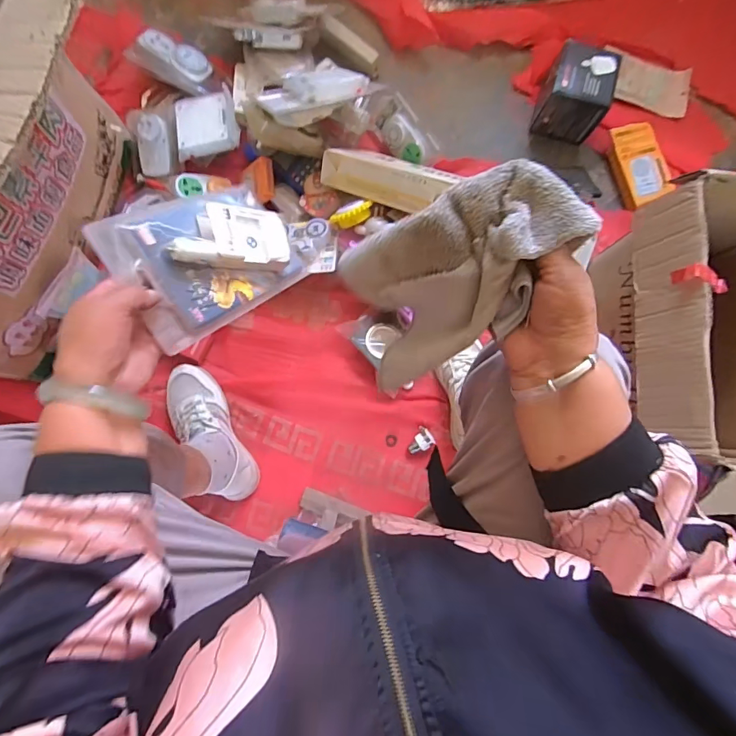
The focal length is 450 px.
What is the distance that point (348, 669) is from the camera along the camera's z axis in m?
0.215

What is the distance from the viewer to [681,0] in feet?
3.307

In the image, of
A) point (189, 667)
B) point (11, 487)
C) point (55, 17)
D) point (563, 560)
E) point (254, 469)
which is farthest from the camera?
point (254, 469)

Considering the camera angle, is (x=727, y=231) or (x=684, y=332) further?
(x=727, y=231)

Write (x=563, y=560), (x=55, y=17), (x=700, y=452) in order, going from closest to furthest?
(x=563, y=560)
(x=55, y=17)
(x=700, y=452)

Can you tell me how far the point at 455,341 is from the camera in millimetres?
355

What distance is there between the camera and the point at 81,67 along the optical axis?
857 millimetres

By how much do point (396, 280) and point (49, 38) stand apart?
40.4 cm

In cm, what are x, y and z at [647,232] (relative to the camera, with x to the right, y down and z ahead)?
(39.1, -19.0, 62.9)

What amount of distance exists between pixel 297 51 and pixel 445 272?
783mm

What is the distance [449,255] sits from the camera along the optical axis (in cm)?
32.1

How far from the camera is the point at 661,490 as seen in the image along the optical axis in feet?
0.966

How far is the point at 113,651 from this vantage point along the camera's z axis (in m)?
0.277

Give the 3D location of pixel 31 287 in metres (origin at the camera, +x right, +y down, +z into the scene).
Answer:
(-0.485, -0.117, 0.649)

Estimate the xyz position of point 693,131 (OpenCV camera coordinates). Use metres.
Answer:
(0.695, -0.505, 0.960)

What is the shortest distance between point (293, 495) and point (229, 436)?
15.4 cm

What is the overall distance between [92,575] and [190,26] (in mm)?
1030

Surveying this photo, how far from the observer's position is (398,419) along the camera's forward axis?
2.697ft

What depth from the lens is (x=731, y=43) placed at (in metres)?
1.029

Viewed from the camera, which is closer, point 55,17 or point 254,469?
point 55,17

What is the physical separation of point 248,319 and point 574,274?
0.623m

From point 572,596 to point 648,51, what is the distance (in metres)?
1.259

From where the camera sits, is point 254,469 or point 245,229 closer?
point 245,229
